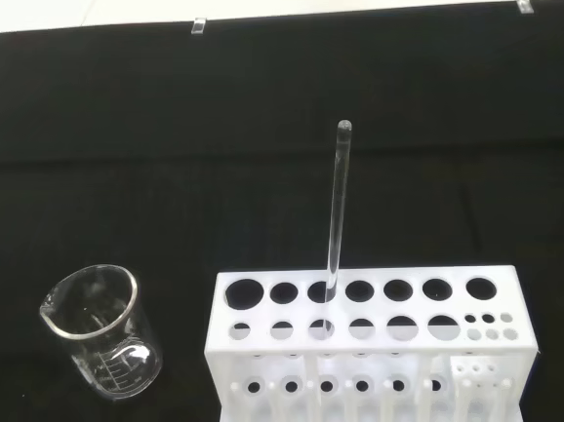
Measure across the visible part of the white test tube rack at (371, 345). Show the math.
True size ≈ 22.7 cm
Edges: (205, 343), (537, 343)
Size in pixels = 537 - 205 = 332 px
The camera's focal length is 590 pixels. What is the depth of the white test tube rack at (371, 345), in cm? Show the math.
Distance from the camera = focal length · true size / size in pixels = 590 · 22.7 / 332 = 40.3 cm
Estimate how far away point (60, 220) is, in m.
0.651
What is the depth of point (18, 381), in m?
0.512
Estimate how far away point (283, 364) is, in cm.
47.4
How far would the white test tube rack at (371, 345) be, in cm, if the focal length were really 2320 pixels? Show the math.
Distance from the camera = focal length · true size / size in pixels = 2320 · 22.7 / 332 = 158.6 cm
